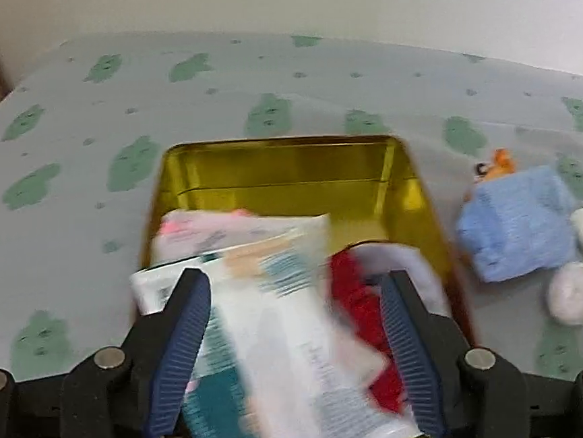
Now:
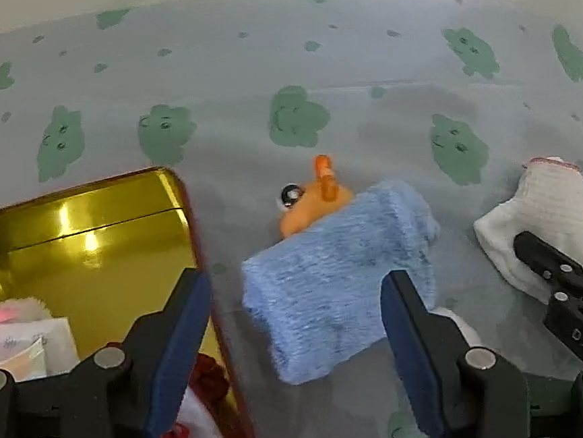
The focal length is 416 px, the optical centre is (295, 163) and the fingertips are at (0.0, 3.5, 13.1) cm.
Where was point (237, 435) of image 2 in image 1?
[457, 308]
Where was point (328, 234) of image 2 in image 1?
[525, 179]
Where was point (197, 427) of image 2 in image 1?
[430, 301]
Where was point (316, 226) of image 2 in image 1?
[513, 176]
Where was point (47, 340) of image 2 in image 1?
[304, 228]
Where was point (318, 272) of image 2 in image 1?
[524, 198]
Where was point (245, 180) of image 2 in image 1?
[432, 169]
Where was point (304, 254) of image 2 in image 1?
[515, 186]
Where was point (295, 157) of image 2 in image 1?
[465, 160]
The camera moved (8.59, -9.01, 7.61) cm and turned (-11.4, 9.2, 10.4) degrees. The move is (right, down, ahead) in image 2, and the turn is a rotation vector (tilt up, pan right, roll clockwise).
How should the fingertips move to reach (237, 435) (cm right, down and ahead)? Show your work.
In image 1: (457, 308)
Lens distortion: too large to triangulate
Estimated depth ≈ 14.7 cm
Right of the camera ≈ -2.4 cm
Down from the camera ≈ 11.5 cm
From the fingertips = (right, down, depth) - fingertips = (-2.4, 11.5, 14.7) - (0.0, 3.5, 13.1) = (-2.4, 8.0, 1.6) cm
If I closed now, would that point be between the fingertips? no
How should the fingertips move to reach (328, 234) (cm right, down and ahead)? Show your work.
In image 1: (525, 179)
Lens distortion: large, but it mostly cancels out here
Without the rotation = (525, 179) rotated by (11.4, -9.2, -10.4) degrees = (440, 64)
Shift in y = 64 - 234 = -170 px
Pixels from centre = 64 - 163 = -99 px
Depth = (focal length · move down - pixels from centre · move ahead) / shift = (416 · (-9.01) - (-99) · 7.61) / (-170) = (-3748.16 - (-753.39)) / (-170) = -2994.77 / (-170) = 17.6 cm
Right of the camera = (x - centre x) · depth / focal length = (328 - 295) · 17.6 / 416 = 1.4 cm
Down from the camera = (y - centre y) · depth / focal length = (234 - 163) · 17.6 / 416 = 3.0 cm
From the fingertips = (right, down, depth) - fingertips = (1.4, 3.0, 17.6) - (0.0, 3.5, 13.1) = (1.4, -0.5, 4.5) cm
If I closed now, would that point be between the fingertips? no
